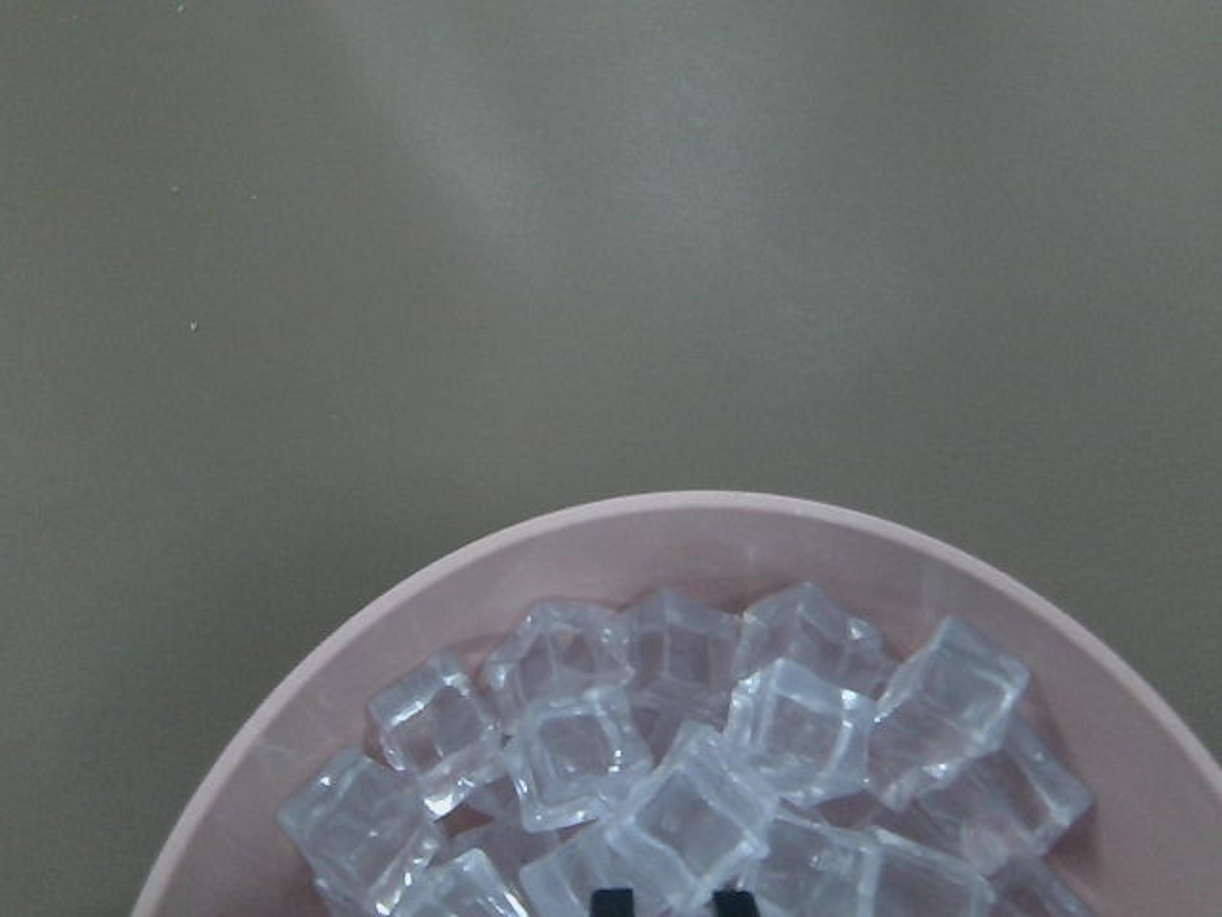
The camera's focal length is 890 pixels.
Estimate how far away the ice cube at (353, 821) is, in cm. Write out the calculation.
Actual size ≈ 2.7 cm
Endpoints: (314, 780), (410, 881)
Apparent size = √((410 - 314)² + (881 - 780)²) = 139 px
Distance from the camera = focal length × actual size / apparent size = 890 × 2.7 / 139 = 17.3 cm
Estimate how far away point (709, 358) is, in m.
0.29
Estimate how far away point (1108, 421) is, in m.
0.28
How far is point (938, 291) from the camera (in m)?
0.30
